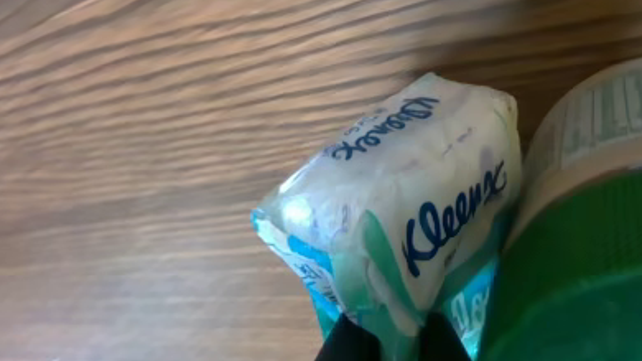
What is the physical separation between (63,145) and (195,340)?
10.3 cm

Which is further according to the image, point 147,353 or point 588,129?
point 147,353

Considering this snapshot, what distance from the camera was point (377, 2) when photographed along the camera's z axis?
0.142 m

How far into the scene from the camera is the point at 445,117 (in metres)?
0.094

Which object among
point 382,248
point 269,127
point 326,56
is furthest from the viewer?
point 269,127

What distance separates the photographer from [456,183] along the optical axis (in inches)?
3.35

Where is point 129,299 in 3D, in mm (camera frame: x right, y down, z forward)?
(-88, 55, 266)

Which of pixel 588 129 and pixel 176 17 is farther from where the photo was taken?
pixel 176 17

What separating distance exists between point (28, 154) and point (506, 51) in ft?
0.675

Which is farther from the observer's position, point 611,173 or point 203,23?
point 203,23

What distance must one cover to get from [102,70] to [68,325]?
0.535 ft

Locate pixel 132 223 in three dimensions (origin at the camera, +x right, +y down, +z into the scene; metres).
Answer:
(-0.078, 0.017, 0.237)

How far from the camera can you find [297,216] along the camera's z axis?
3.28 inches

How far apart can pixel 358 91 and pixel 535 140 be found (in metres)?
0.055

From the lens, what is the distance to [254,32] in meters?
0.165

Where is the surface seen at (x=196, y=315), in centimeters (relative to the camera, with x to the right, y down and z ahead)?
(-5.4, 5.9, 24.9)

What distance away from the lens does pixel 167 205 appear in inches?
8.72

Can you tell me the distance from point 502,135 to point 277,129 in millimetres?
96

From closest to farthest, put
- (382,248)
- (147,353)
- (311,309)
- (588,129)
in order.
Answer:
(382,248), (588,129), (311,309), (147,353)

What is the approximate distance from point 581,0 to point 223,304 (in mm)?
183

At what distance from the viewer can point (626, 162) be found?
83 millimetres

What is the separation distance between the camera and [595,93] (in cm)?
11.3

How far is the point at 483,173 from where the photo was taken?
0.297 ft
